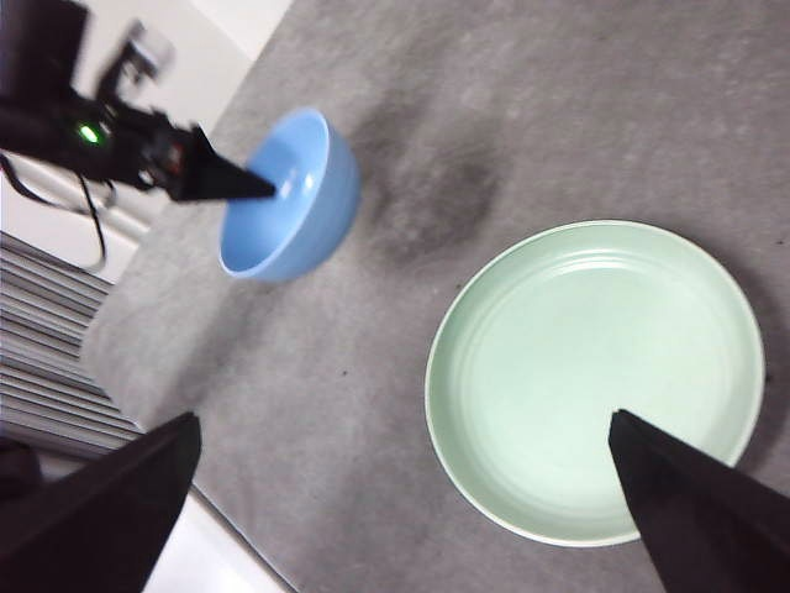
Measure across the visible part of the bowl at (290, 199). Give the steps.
Actual span: about 11.5 cm
Opposite edges: (258, 279), (331, 127)
Span in pixels = sqrt((331 - 258)^2 + (279 - 127)^2) = 169 px
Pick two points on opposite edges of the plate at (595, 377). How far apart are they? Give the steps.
Actual span: about 19.6 cm
Opposite edges: (455, 484), (729, 273)
Span in pixels = sqrt((729 - 455)^2 + (484 - 273)^2) = 346 px
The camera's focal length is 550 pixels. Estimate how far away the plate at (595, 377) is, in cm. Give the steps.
Distance = focal length * actual span / span in pixels = 550 * 19.6 / 346 = 31.2 cm
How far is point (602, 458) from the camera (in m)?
0.321
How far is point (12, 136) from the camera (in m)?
0.349
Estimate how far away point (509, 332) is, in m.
0.385
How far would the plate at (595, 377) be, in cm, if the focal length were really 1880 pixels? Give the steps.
Distance = focal length * actual span / span in pixels = 1880 * 19.6 / 346 = 106.5 cm
